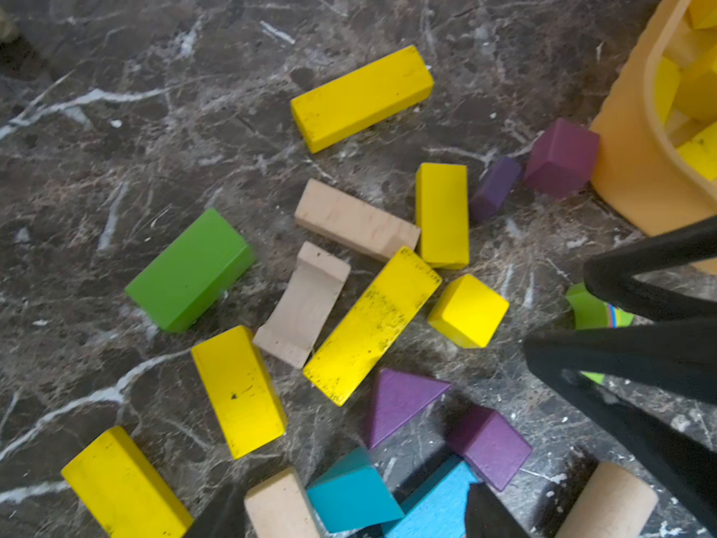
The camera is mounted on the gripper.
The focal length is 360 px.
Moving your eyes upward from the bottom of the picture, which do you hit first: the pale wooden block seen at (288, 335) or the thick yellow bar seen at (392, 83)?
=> the pale wooden block
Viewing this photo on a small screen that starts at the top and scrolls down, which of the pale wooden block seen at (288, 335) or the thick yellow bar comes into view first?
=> the thick yellow bar
